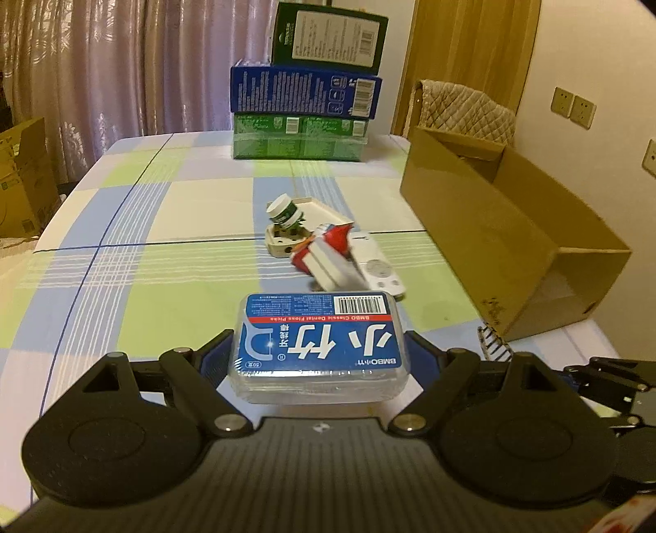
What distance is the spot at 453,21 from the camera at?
About 0.605 meters
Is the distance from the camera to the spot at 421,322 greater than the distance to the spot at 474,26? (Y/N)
N
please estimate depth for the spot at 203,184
About 0.481 meters
